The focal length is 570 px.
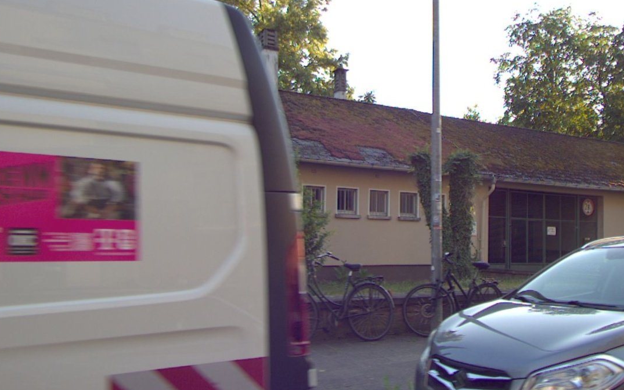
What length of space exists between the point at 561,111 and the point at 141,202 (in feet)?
134

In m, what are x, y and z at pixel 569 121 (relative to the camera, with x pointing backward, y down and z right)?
(-33.55, -4.20, 15.38)

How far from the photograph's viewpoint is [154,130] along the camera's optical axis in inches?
83.8

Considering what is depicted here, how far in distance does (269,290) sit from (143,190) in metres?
0.60

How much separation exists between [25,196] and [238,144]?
0.75m

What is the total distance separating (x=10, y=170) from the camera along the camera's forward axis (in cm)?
188

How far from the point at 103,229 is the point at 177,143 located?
0.40 m

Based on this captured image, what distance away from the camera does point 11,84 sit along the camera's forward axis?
1953 mm

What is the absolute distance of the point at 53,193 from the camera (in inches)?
75.8

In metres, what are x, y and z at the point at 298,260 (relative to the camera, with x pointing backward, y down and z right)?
(-2.21, 0.24, -0.05)

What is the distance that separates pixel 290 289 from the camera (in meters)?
2.27

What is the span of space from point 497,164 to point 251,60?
717 inches

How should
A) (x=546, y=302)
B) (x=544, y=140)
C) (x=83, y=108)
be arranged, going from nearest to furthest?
(x=83, y=108)
(x=546, y=302)
(x=544, y=140)

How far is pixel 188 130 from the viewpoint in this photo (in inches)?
86.4

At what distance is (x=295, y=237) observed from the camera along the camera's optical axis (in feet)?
7.53

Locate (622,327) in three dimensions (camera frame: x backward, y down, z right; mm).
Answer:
(-3202, 741, 1818)

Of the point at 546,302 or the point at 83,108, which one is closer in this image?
the point at 83,108

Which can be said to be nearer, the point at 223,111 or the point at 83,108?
the point at 83,108

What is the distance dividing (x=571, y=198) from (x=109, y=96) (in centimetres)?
2365

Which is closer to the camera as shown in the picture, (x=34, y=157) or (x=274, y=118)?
(x=34, y=157)

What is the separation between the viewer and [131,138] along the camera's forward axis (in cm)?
210

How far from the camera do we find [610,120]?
3268 centimetres

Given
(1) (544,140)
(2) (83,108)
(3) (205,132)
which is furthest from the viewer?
(1) (544,140)
